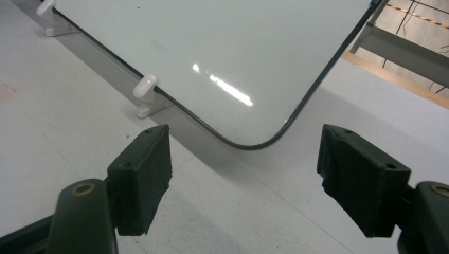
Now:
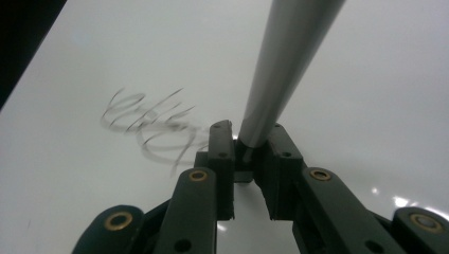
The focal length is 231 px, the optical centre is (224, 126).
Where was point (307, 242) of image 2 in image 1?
on the gripper
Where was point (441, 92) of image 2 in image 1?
out of view
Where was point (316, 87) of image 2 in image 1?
out of view
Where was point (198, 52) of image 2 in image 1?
out of view
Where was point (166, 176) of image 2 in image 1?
out of view
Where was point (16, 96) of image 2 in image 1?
out of view
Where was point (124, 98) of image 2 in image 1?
out of view
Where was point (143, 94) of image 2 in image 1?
out of view
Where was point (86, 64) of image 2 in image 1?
out of view
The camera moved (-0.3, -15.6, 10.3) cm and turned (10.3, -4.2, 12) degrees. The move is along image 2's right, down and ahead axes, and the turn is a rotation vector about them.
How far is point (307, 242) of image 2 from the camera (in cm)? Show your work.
In image 1: it moves with the camera, so can't triangulate
Depth ≈ 6.6 cm
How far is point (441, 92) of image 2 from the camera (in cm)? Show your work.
In image 1: out of view, so can't triangulate
Depth ≈ 10.1 cm
